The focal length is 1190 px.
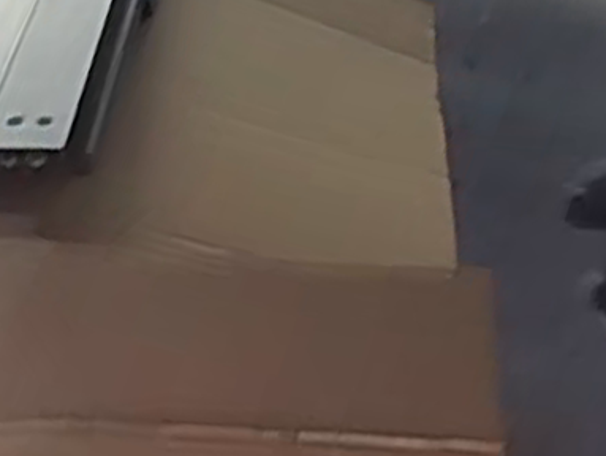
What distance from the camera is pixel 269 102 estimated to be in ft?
3.96

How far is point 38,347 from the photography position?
2.304ft

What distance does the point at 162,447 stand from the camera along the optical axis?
0.69 m

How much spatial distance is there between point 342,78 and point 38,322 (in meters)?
0.60

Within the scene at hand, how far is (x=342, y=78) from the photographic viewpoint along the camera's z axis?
4.009ft

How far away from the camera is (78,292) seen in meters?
0.70

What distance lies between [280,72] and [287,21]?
54 mm

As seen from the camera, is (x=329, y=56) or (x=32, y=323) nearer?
(x=32, y=323)

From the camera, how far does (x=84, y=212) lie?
849 millimetres

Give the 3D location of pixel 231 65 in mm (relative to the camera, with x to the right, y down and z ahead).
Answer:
(-70, -159, 1164)

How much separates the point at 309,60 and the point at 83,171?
41.4 cm

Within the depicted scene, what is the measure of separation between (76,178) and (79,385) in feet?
0.57

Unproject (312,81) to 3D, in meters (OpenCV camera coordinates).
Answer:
(0.010, -0.149, 1.208)

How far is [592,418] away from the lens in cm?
171.0

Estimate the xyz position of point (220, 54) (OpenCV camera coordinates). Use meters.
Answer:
(-0.080, -0.168, 1.153)

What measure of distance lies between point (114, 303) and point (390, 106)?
64.3 centimetres

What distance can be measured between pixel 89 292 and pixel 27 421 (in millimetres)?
81

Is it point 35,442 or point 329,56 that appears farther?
point 329,56

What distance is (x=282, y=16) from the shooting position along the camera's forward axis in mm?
1152

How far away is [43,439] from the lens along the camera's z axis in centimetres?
68.6
